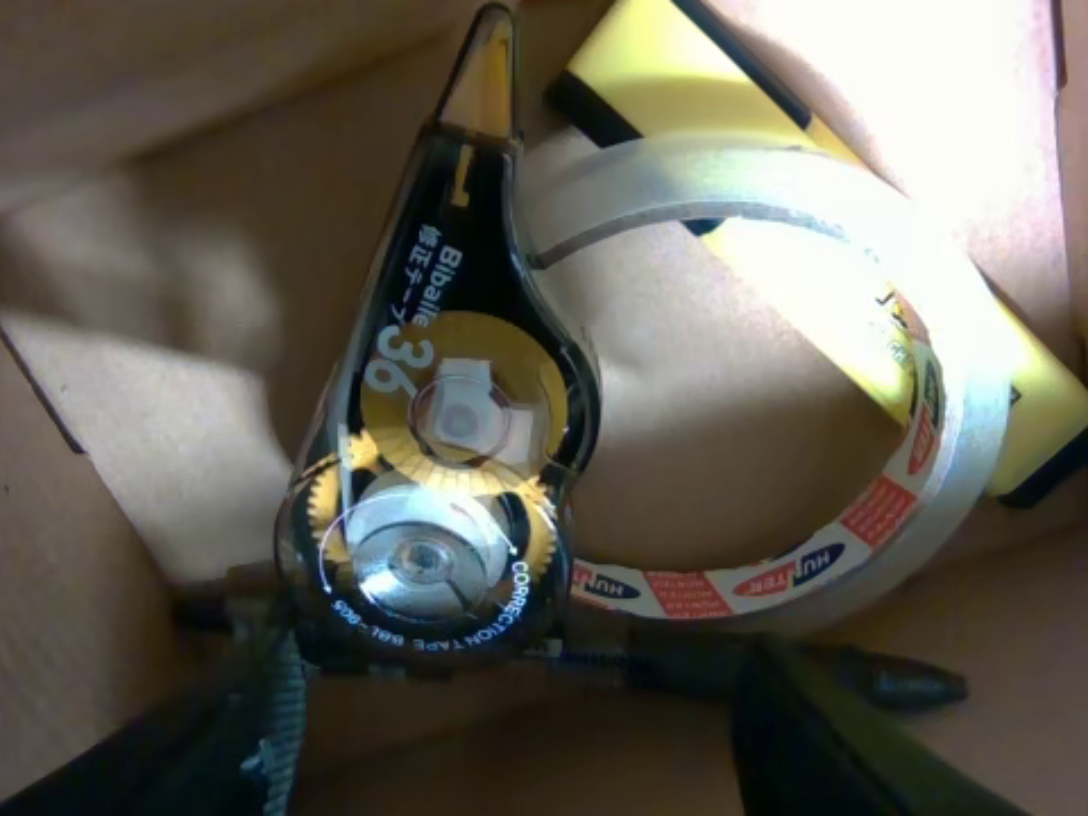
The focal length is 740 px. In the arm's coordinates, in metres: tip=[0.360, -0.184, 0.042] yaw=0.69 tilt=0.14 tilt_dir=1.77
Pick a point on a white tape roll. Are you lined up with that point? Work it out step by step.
White tape roll: pixel (678, 177)
Going straight down, the gripper lands at: (500, 611)
Offset right in the picture ≈ 0.025 m
Offset up in the picture ≈ 0.060 m
Picture right, in the arm's axes = (cos(yaw), sin(yaw)) = (cos(0.69), sin(0.69)) = (0.771, 0.637)
Picture up, in the arm's axes = (-sin(yaw), cos(yaw)) = (-0.637, 0.771)
Move = offset right × picture right + offset up × picture up = 0.025 × (0.771, 0.637) + 0.060 × (-0.637, 0.771) = (-0.019, 0.062) m
Target = tip + move = (0.360, -0.184) + (-0.019, 0.062) = (0.341, -0.122) m
Distance to move = √((-0.019)² + 0.062²) = 0.065 m
Lined up (within 0.02 m)? 0.065 ≥ 0.02, so no
